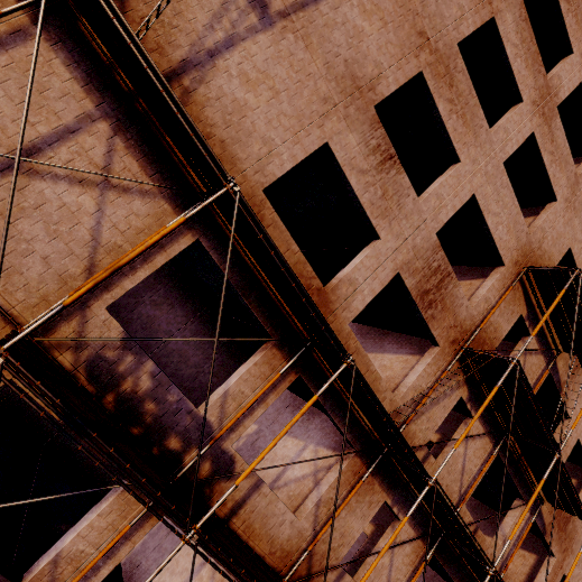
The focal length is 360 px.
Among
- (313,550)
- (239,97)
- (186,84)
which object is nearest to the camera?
(186,84)

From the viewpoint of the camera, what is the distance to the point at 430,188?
10674 millimetres

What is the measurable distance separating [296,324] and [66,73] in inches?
254

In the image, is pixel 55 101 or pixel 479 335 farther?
pixel 479 335

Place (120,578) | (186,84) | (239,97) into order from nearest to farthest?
(186,84)
(239,97)
(120,578)

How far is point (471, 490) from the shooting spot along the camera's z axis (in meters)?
11.9

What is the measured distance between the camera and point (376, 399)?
7.60 m

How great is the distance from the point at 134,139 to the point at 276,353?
5.32 metres

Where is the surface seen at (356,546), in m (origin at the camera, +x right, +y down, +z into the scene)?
(3.54, 14.07, 20.42)

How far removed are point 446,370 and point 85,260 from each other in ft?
32.7

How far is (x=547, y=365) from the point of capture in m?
14.2

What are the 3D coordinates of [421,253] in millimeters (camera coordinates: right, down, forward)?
(3719, -1071, 10442)

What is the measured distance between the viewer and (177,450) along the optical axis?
24.1 feet

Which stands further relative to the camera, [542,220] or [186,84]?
[542,220]

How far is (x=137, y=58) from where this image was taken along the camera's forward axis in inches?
209

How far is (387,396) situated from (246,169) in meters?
7.08

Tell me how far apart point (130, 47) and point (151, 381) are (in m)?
5.64

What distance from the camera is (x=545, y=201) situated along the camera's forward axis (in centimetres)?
1466

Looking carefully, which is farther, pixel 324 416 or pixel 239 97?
pixel 324 416

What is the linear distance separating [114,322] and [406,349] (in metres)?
9.41

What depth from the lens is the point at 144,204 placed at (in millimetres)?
6669

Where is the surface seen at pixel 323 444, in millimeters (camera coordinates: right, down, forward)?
(964, 4646, 11084)

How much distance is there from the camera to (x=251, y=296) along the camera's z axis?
312 inches
